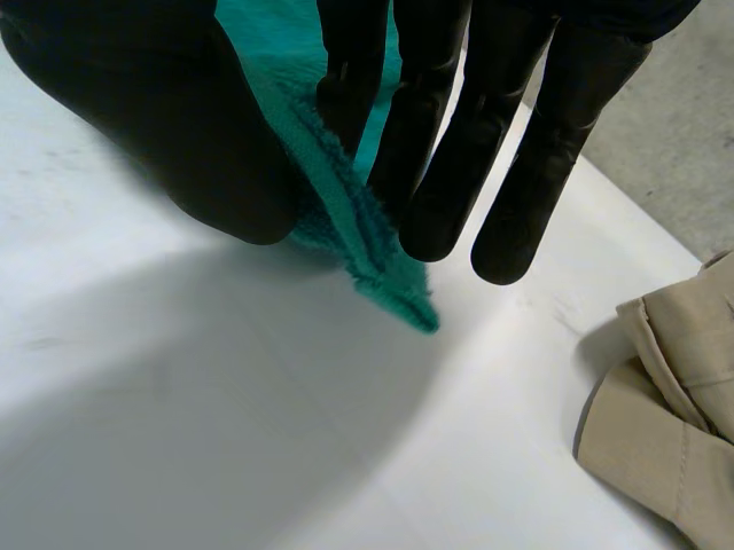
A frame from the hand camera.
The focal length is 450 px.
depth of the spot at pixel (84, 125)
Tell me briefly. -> In this image, the depth of the spot at pixel (84, 125) is roughly 0.156 metres.
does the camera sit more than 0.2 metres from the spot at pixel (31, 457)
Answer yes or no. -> no
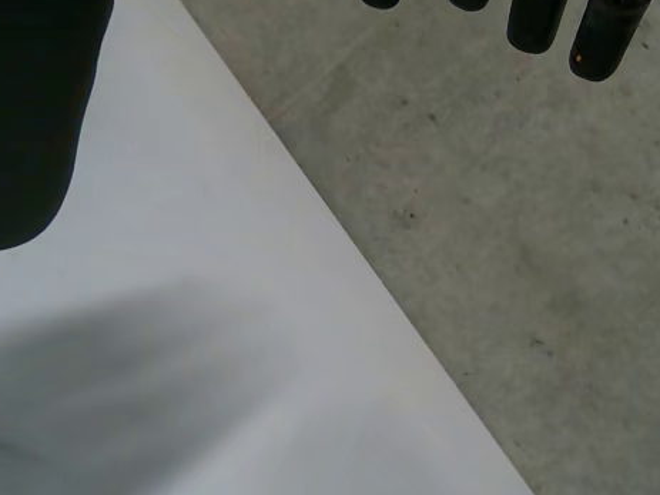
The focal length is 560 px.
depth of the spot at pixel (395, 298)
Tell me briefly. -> In this image, the depth of the spot at pixel (395, 298) is roughly 0.683 metres.
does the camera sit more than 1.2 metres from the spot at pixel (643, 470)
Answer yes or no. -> no
